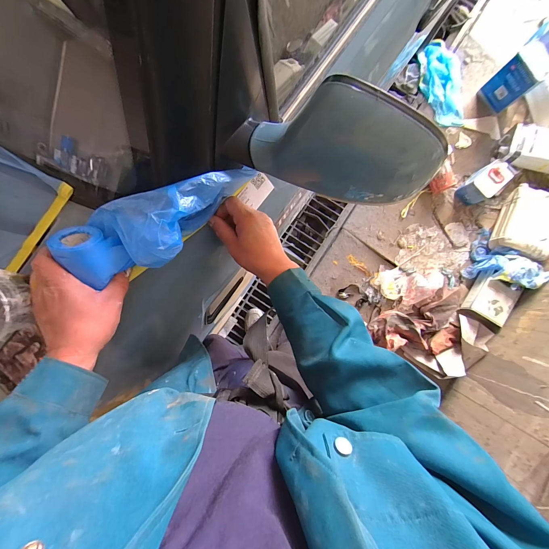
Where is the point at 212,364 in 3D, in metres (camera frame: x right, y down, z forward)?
(-0.089, 0.129, 0.384)

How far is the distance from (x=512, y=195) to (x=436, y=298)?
661 mm

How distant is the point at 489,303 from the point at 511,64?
115.2 cm

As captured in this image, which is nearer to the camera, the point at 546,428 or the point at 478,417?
the point at 546,428

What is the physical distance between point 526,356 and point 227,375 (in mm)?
1323

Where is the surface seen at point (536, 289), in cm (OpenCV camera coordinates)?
(115.8, 6.5, 118.4)

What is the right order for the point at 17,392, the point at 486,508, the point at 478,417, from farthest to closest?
the point at 478,417
the point at 17,392
the point at 486,508

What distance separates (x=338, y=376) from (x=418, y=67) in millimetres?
1759

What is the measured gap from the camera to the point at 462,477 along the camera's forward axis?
0.742ft

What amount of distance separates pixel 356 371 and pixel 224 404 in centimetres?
16.1

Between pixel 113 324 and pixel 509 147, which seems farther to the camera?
pixel 509 147

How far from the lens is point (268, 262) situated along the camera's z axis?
15.89 inches

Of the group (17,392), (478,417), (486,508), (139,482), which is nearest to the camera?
(139,482)

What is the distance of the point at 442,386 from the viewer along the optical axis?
1.317 meters

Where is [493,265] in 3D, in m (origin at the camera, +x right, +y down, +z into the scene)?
(1.057, -0.044, 1.292)

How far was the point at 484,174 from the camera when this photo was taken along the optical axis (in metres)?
1.286

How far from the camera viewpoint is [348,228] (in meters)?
1.381

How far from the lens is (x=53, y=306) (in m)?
0.336

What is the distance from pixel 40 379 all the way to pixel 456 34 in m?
2.200

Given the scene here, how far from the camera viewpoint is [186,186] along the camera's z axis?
35.5cm

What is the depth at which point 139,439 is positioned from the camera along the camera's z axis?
199 millimetres

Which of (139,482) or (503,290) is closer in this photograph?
(139,482)

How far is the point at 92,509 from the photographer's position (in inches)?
6.22
